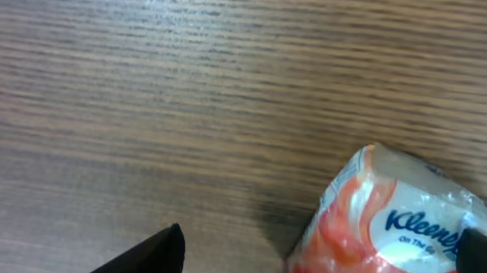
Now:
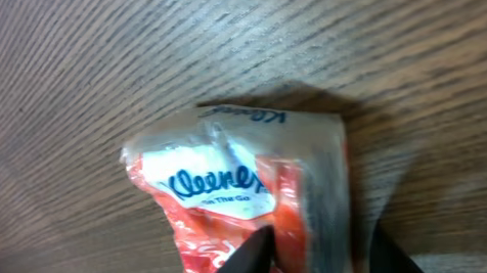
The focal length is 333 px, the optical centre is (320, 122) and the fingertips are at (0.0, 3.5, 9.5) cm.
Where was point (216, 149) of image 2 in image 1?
[460, 214]
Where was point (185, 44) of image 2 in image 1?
[443, 89]
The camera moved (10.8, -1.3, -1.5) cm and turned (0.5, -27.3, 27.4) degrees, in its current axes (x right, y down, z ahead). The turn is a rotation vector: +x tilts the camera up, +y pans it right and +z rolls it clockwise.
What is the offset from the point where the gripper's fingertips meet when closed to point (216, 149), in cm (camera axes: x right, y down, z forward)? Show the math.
Same point in image 1: (460, 214)
Lens distortion: small
Corrected for the turn = (460, 214) rotated by (-0.5, 27.3, -27.4) degrees = (762, 101)
Shift in x = 762 - 216 = 546 px
Pixels from centre = 762 - 320 = 442 px
Depth = (focal length × move right - pixels from centre × move ahead) / shift = (333 × 10.8 - 442 × (-1.5)) / 546 = (3596.4 - (-663)) / 546 = 4259.4 / 546 = 7.8 cm
Right of the camera = (x - centre x) × depth / focal length = (216 - 320) × 7.8 / 333 = -2.4 cm
Down from the camera = (y - centre y) × depth / focal length = (149 - 122) × 7.8 / 333 = 0.6 cm
From the fingertips = (right, down, depth) - fingertips = (-2.4, 0.6, 7.8) - (0.0, 3.5, 9.5) = (-2.4, -2.9, -1.7) cm
Between the fingers? no
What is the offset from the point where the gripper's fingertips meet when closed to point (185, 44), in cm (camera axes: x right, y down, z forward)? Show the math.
Same point in image 1: (443, 89)
Lens distortion: small
Corrected for the turn = (443, 89) rotated by (-0.5, 27.3, -27.4) degrees = (629, -37)
Shift in x = 629 - 185 = 444 px
Pixels from centre = 629 - 320 = 309 px
Depth = (focal length × move right - pixels from centre × move ahead) / shift = (333 × 10.8 - 309 × (-1.5)) / 444 = (3596.4 - (-463.5)) / 444 = 4059.9 / 444 = 9.1 cm
Right of the camera = (x - centre x) × depth / focal length = (185 - 320) × 9.1 / 333 = -3.7 cm
Down from the camera = (y - centre y) × depth / focal length = (44 - 122) × 9.1 / 333 = -2.1 cm
From the fingertips = (right, down, depth) - fingertips = (-3.7, -2.1, 9.1) - (0.0, 3.5, 9.5) = (-3.7, -5.6, -0.4) cm
Between the fingers? no
